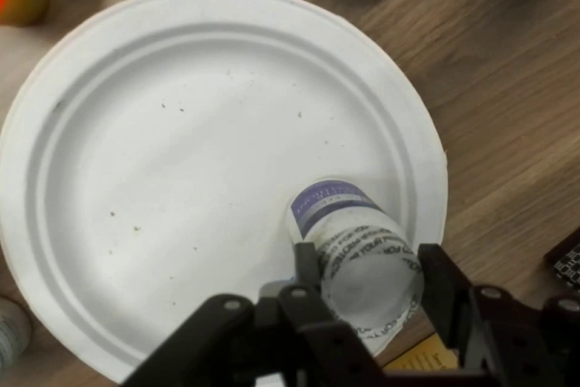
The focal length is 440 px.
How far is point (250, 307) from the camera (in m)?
0.119
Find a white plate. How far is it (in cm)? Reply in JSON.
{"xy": [217, 96], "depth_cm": 21.5}
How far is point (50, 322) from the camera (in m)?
0.230
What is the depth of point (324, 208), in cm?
18.9
